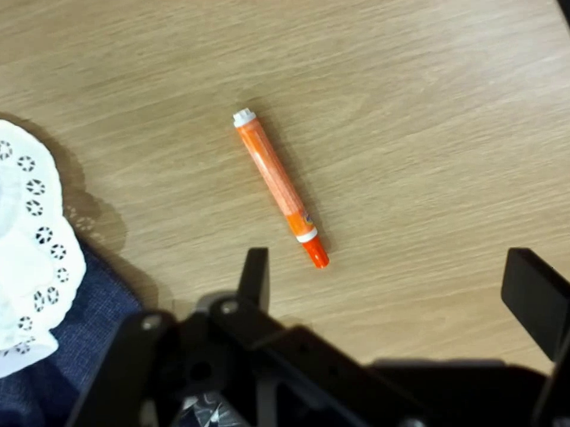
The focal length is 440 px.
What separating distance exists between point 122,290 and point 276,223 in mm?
131

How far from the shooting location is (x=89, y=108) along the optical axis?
0.302 m

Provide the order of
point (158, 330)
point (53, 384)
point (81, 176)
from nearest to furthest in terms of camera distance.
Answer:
point (158, 330)
point (81, 176)
point (53, 384)

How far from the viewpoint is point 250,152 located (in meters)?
0.299

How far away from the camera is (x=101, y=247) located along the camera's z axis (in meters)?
0.343

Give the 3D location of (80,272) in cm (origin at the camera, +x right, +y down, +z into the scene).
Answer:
(-14.4, 4.2, 31.5)

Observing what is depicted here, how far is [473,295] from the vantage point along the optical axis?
14.23 inches

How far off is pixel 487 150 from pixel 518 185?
40 millimetres

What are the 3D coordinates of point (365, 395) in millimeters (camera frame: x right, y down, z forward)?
(14, 32, 76)

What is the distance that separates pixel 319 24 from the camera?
28.0 cm

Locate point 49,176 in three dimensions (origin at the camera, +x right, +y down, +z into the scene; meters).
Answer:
(-0.162, -0.026, 0.309)

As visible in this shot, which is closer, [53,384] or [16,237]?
[16,237]

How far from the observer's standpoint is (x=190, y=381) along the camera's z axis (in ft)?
0.377

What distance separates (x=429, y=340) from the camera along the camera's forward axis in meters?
0.382

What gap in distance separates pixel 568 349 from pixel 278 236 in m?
0.259

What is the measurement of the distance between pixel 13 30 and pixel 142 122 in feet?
0.305

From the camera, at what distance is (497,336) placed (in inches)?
14.96

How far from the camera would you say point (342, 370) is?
0.278ft

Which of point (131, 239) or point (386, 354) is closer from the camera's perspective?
point (131, 239)

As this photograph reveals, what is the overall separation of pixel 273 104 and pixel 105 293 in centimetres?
19.9

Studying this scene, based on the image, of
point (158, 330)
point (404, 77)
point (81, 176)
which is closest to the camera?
point (158, 330)

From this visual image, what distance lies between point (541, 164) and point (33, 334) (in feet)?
1.295

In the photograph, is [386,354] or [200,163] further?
[386,354]
